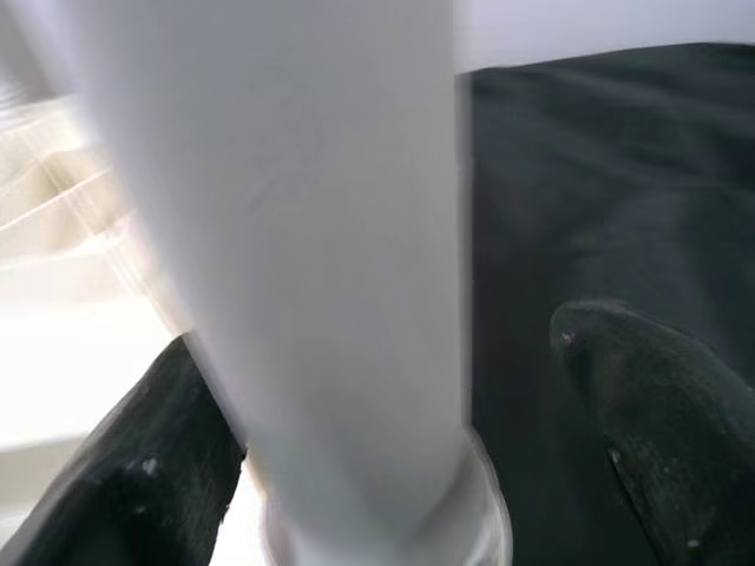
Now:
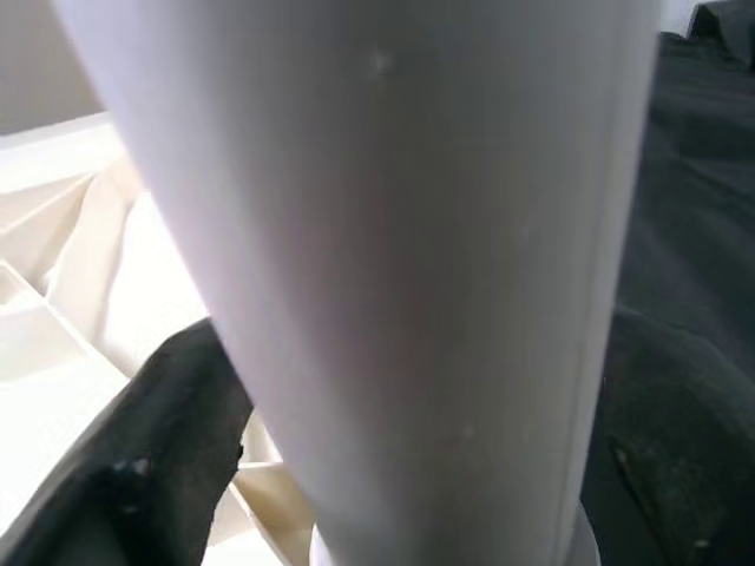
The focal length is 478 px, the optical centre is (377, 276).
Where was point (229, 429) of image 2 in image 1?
on the gripper
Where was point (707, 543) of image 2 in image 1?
on the gripper
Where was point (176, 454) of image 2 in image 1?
on the gripper
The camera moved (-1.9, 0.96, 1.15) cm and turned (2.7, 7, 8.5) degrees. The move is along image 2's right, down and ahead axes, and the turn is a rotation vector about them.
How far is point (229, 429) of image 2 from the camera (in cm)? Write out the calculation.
In image 1: it moves with the camera, so can't triangulate
Depth by eye ~ 6.7 cm
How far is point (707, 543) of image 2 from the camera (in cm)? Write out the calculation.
In image 1: it moves with the camera, so can't triangulate
Depth by eye ~ 5.8 cm
